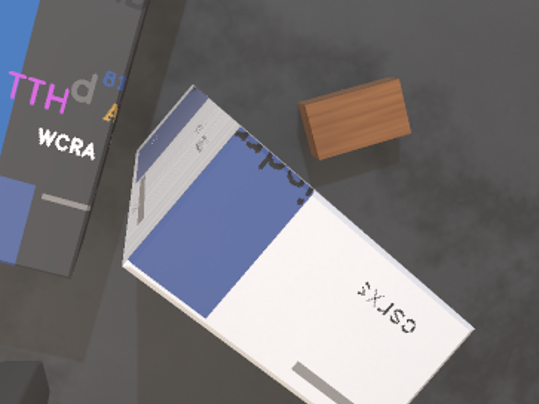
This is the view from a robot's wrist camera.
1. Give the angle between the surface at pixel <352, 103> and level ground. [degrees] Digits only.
0
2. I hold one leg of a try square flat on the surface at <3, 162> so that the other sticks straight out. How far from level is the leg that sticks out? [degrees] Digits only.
90
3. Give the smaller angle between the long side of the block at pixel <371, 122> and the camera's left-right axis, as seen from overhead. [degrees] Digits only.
15
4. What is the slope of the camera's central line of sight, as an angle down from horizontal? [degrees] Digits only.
77
